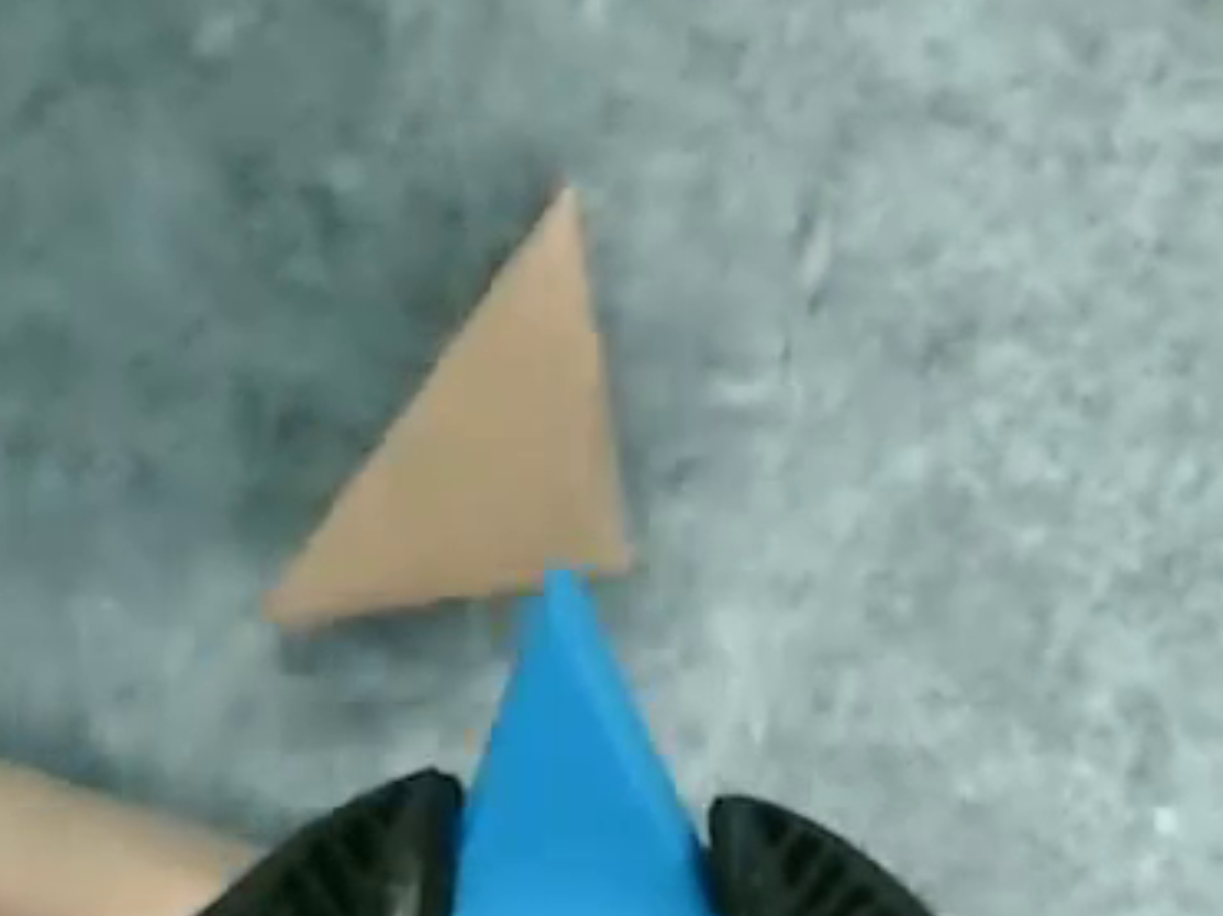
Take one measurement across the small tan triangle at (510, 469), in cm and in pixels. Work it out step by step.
Physical span ≈ 2.5 cm
Endpoints: (412, 399), (629, 555)
Apparent span = √((629 - 412)² + (555 - 399)²) = 267 px
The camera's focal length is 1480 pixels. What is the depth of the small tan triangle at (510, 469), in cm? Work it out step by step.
Distance = focal length × physical span / apparent span = 1480 × 2.5 / 267 = 13.9 cm
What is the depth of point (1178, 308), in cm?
13.9
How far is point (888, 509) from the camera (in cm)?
14.2
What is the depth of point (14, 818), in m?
0.140
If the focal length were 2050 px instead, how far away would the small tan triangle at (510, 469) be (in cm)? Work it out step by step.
Distance = focal length × physical span / apparent span = 2050 × 2.5 / 267 = 19.2 cm
